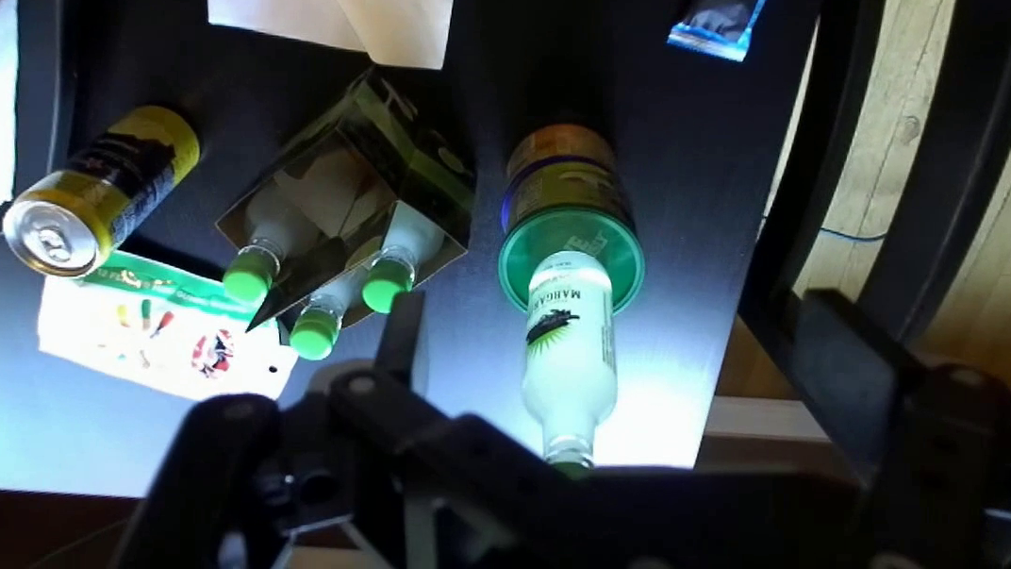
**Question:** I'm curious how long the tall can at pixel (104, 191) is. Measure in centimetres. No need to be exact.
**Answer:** around 14cm

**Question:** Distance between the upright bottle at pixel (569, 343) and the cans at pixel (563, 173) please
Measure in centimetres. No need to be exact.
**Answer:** They're about 13cm apart.

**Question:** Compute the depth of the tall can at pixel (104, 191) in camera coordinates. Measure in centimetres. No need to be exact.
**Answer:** Its depth is about 42cm.

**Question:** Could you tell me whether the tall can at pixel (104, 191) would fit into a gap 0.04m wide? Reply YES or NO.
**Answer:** NO

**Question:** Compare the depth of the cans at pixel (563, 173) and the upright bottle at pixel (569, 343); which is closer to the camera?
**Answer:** Pretty sure it's the upright bottle.

